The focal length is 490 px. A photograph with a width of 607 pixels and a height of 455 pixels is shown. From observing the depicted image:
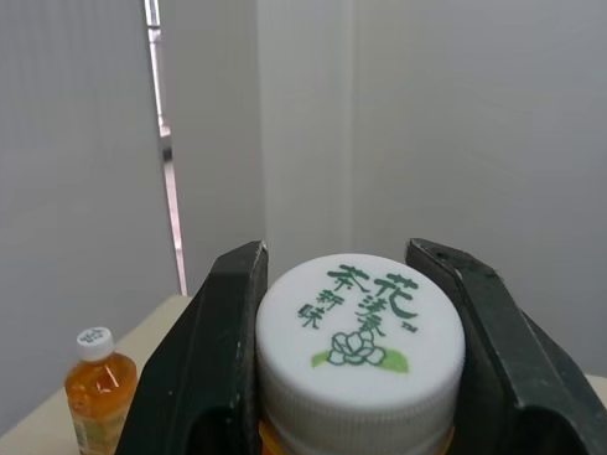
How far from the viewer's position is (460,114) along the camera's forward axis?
2.634 ft

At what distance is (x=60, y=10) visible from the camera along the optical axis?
607 mm

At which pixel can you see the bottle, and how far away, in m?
[361, 340], 0.069 m

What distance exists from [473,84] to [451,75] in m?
0.039

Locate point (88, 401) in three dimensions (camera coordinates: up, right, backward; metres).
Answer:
(-0.136, -0.168, -0.381)

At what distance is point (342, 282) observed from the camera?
0.079 meters

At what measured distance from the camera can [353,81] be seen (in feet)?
2.901

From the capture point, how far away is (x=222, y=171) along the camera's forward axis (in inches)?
31.85

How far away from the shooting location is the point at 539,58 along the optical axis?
757mm

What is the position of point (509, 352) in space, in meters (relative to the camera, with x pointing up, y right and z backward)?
(-0.016, 0.026, -0.061)

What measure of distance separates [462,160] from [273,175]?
322mm

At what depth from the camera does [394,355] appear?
6.6cm

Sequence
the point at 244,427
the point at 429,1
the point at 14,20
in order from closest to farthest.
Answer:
the point at 244,427
the point at 14,20
the point at 429,1

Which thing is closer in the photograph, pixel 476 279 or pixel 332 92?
pixel 476 279

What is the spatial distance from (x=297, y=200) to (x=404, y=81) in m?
0.272

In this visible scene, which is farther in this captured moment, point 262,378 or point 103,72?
point 103,72

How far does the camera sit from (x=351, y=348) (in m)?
0.067
